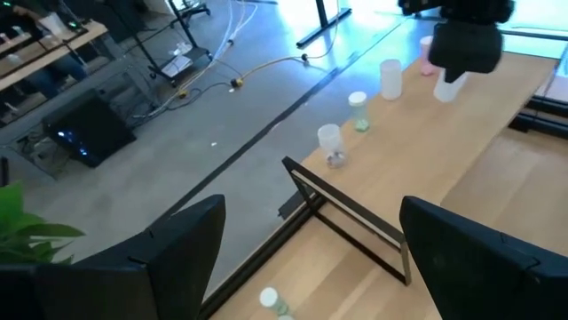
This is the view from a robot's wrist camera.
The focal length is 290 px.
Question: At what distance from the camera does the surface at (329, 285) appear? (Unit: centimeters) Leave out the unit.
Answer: 46.2

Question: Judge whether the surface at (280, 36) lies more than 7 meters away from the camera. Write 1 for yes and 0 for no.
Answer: 0

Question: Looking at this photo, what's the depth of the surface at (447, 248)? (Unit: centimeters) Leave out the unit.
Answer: 7.8

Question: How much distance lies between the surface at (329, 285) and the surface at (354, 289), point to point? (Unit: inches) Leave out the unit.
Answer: 1.6

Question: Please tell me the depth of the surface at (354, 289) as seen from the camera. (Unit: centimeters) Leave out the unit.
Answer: 44.7

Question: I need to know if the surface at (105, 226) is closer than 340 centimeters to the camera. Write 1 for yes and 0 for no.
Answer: 1

